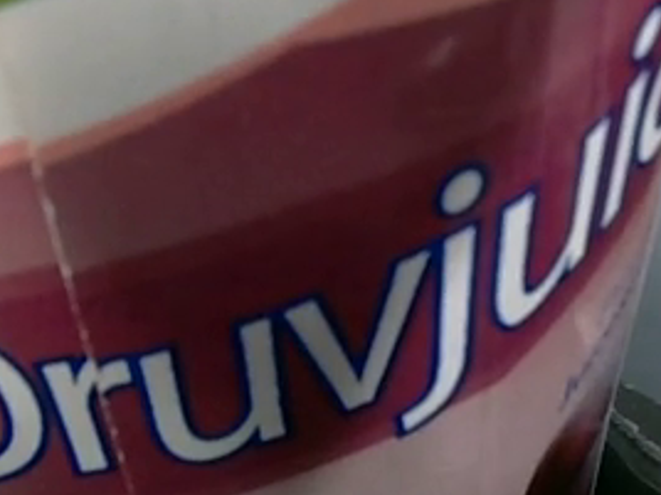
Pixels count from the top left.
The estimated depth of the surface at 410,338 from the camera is 6 cm.
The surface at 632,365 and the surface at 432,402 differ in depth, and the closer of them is the surface at 432,402.
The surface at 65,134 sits 5 cm from the camera.
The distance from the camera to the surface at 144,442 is 6 cm.
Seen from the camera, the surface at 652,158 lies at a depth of 6 cm.
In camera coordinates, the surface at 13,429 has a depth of 6 cm.
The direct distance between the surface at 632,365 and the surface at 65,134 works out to 58 cm.
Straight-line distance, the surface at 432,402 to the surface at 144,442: 2 cm.
